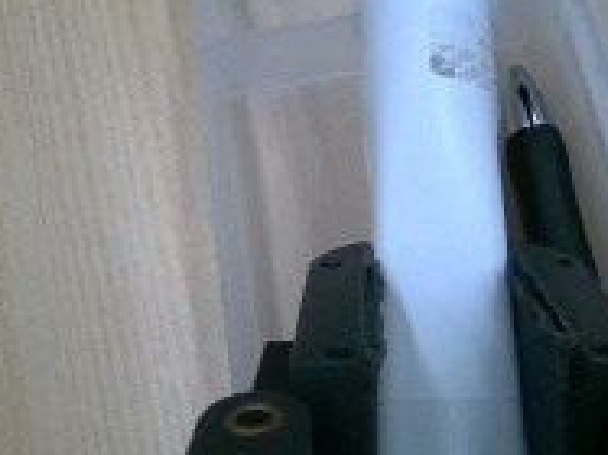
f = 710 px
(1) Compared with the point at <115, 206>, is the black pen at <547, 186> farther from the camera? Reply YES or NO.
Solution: NO.
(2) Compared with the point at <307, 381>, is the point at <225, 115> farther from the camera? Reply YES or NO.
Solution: YES.
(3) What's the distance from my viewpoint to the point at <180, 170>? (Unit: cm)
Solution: 15.4 centimetres.
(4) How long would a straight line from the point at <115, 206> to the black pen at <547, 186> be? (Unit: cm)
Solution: 8.8 centimetres.
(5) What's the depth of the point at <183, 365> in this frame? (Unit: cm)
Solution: 13.9 centimetres.
